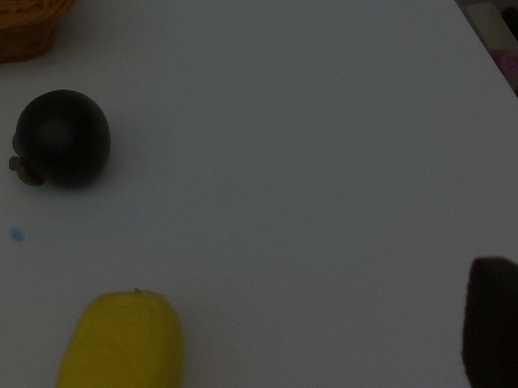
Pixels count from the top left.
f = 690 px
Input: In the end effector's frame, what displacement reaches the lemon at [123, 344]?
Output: Measured from the fingertips in the gripper frame, the lemon at [123, 344] lies 3.0 cm left, 15.0 cm down and 16.8 cm forward.
